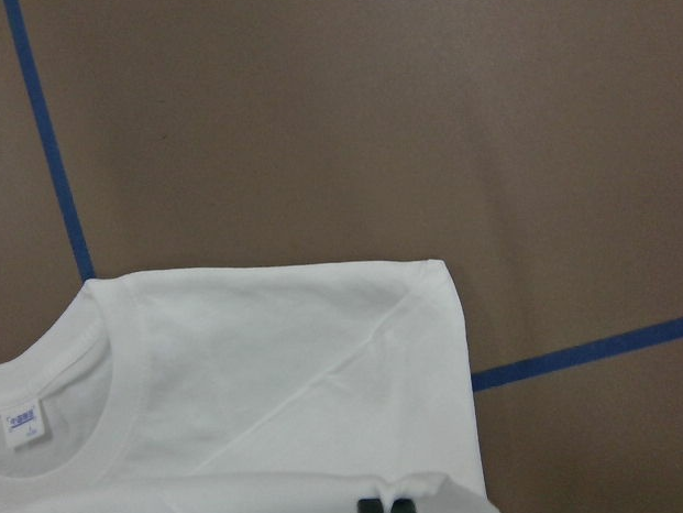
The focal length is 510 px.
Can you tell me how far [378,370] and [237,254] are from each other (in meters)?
0.105

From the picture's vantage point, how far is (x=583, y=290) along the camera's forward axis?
0.267 m

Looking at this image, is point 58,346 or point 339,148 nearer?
point 339,148

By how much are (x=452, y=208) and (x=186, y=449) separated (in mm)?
208

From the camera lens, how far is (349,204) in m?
0.287

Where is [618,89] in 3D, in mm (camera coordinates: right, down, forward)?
(144, -87, 264)

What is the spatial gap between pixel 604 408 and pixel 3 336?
35.8 cm

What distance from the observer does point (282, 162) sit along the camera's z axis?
293 mm

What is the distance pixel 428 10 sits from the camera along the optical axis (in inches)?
10.99

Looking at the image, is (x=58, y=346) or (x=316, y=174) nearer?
(x=316, y=174)

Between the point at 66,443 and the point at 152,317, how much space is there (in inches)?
3.85

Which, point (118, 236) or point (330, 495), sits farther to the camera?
point (118, 236)

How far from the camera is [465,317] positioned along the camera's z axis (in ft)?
0.913

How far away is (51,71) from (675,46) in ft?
1.175

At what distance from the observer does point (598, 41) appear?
26.5 cm

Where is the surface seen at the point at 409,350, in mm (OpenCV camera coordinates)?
(37, 51, 277)

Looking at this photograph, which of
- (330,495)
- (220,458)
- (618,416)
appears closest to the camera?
(330,495)

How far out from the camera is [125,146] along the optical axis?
1.014 feet

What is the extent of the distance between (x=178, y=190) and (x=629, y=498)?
300 millimetres

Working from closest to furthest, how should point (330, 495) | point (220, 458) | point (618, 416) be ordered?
point (330, 495) → point (618, 416) → point (220, 458)

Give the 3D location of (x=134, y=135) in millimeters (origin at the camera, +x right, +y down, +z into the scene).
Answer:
(-125, -73, 308)

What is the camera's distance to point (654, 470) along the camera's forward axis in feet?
0.860

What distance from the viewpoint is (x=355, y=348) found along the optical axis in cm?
28.3
